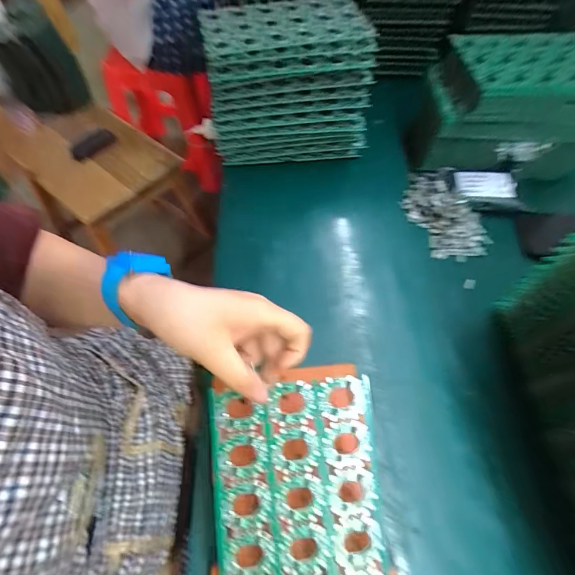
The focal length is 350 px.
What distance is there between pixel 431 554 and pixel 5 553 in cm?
29.8

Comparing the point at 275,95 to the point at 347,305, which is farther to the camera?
the point at 275,95

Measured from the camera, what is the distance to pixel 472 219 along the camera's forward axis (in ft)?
1.49

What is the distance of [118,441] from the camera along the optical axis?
1.110ft

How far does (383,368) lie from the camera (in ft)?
1.18

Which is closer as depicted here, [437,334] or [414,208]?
[437,334]

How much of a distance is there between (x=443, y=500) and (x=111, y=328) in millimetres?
437

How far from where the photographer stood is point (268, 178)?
56.9 cm

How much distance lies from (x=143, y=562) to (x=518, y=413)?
385 millimetres

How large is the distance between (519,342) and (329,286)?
0.21 meters

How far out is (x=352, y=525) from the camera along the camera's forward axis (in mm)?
253

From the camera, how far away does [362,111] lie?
1.550 ft

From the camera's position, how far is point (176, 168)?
0.83 m

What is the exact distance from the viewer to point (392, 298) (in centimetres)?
40.9

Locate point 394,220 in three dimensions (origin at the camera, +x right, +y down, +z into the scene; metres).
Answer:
(0.148, -0.093, 0.479)

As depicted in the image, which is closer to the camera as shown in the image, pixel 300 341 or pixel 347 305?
pixel 300 341

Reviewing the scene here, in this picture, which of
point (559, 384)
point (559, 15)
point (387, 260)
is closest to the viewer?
point (559, 384)

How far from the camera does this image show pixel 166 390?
1.440 feet

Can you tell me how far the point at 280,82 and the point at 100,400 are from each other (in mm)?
422

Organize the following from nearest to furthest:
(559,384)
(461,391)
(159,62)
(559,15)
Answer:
(559,384), (461,391), (559,15), (159,62)

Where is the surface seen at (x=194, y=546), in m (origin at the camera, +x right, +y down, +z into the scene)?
(-0.099, 0.276, 0.366)

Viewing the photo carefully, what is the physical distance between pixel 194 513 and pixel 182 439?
0.08m

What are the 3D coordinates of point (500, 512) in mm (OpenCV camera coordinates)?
(184, 193, 296)
